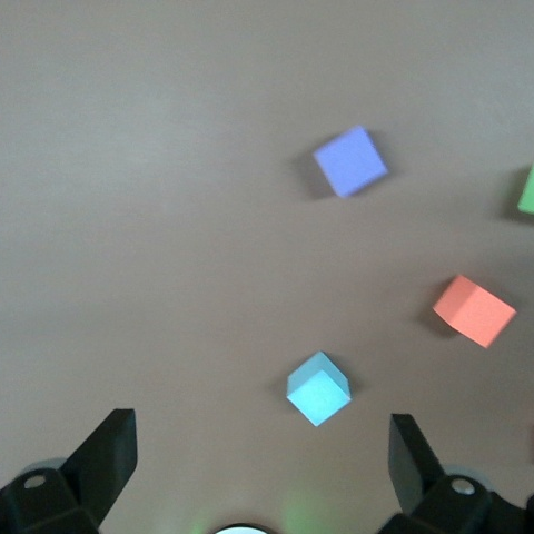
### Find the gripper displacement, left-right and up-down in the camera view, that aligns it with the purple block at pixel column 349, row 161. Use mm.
right by 77 mm / up by 158 mm

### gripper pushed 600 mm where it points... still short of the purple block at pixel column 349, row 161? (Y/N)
N

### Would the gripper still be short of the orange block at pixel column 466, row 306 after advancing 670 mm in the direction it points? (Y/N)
N

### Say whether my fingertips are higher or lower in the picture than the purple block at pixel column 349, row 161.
lower

